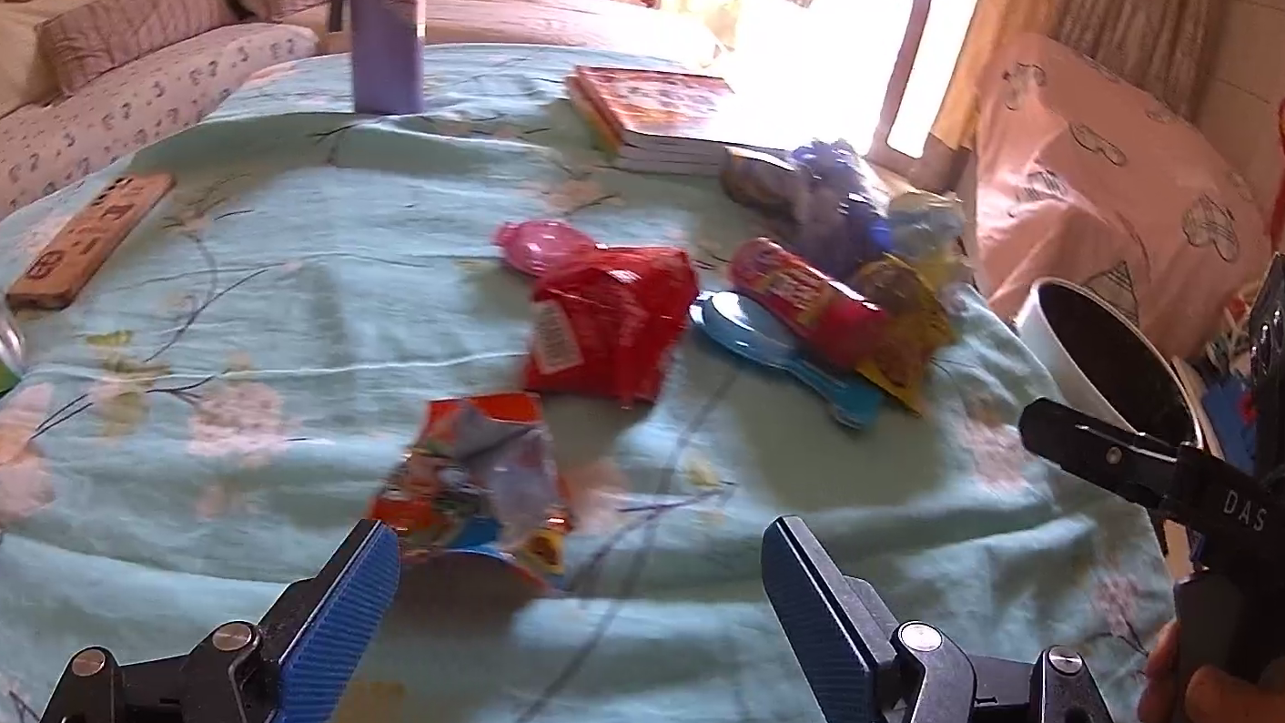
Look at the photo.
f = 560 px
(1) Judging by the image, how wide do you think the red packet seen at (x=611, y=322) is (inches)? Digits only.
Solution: 2.4
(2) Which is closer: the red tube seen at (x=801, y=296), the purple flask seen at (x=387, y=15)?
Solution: red tube
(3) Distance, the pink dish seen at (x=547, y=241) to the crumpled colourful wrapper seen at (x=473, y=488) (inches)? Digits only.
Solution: 6.3
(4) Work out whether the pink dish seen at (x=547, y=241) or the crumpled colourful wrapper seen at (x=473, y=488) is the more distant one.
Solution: pink dish
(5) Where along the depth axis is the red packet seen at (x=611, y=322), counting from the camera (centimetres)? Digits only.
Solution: 21.1
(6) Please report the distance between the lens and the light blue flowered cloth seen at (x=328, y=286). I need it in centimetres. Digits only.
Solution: 26.1
